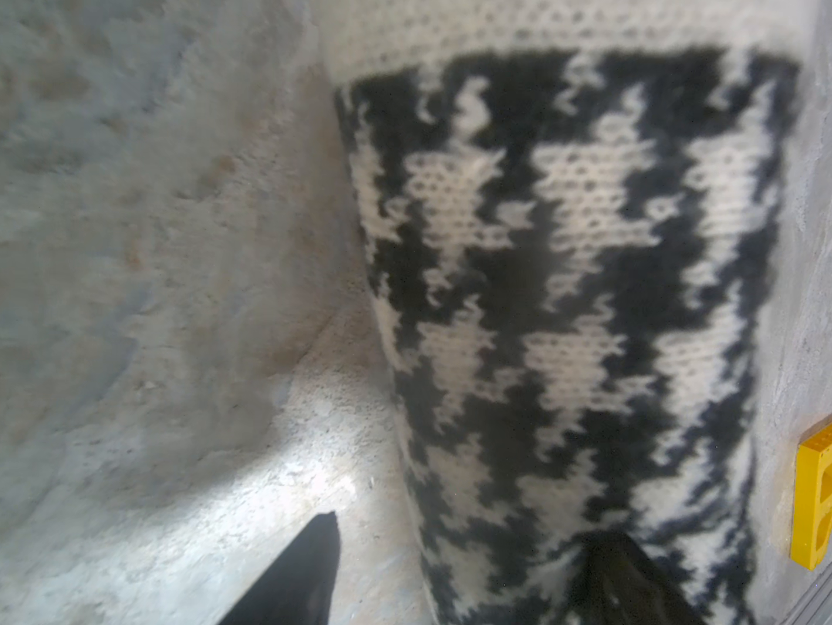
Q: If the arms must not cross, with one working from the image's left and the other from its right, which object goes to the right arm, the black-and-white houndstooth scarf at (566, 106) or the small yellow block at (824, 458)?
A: the small yellow block
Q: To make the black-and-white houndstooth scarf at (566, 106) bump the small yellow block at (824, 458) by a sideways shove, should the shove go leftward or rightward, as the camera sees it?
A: rightward
